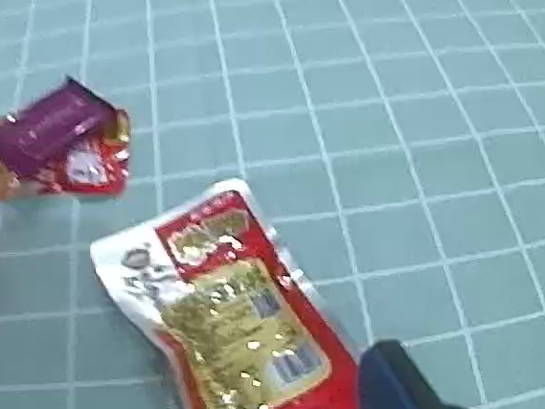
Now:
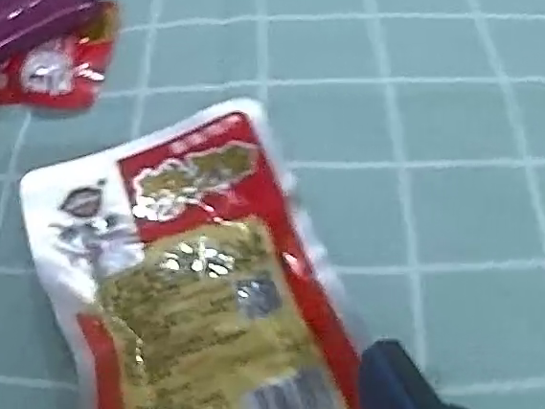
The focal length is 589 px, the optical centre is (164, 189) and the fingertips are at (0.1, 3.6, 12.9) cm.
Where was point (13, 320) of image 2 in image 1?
[104, 342]
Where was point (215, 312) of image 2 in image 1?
[240, 317]
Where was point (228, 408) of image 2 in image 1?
[258, 373]
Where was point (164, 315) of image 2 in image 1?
[208, 324]
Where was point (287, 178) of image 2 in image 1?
[271, 230]
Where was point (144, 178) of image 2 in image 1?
[175, 239]
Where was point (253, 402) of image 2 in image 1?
[273, 368]
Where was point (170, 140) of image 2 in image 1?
[189, 211]
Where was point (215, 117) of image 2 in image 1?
[217, 194]
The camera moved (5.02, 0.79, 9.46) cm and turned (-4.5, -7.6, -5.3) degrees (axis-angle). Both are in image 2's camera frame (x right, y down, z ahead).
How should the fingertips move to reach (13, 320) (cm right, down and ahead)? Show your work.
In image 1: (104, 342)
Lens distortion: small
Without the rotation = (104, 342) rotated by (4.5, 7.6, 5.3) degrees = (171, 290)
Parallax in x = 171 − 13 = 158 px
Pixels from centre = 171 − 164 = 7 px
Depth = (focal length × move right − pixels from centre × move ahead) ÷ parallax = (589 × 5.02 − 7 × 9.46) ÷ 158 = (2956.78 − 66.22) ÷ 158 = 2890.56 ÷ 158 = 18.3 cm
Right of the camera ≈ -4.9 cm
Down from the camera ≈ 4.2 cm
From the fingertips = (right, down, depth) − fingertips = (-4.9, 4.2, 18.3) − (0.1, 3.6, 12.9) = (-5.0, 0.6, 5.4) cm
Would the fingertips close on that exact spot? no
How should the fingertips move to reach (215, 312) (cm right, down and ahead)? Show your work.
In image 1: (240, 317)
Lens distortion: small
Without the rotation = (240, 317) rotated by (4.5, 7.6, 5.3) degrees = (309, 282)
Parallax in x = 309 − 215 = 94 px
Pixels from centre = 309 − 164 = 145 px
Depth = (focal length × move right − pixels from centre × move ahead) ÷ parallax = (589 × 5.02 − 145 × 9.46) ÷ 94 = (2956.78 − 1371.7) ÷ 94 = 1585.08 ÷ 94 = 16.9 cm
Right of the camera = (x − centre x) × depth ÷ focal length = (215 − 164) × 16.9 ÷ 589 = 1.5 cm
Down from the camera = (y − centre y) × depth ÷ focal length = (312 − 189) × 16.9 ÷ 589 = 3.5 cm
From the fingertips = (right, down, depth) − fingertips = (1.5, 3.5, 16.9) − (0.1, 3.6, 12.9) = (1.4, -0.1, 4.0) cm
Would the fingertips close on that exact spot? no
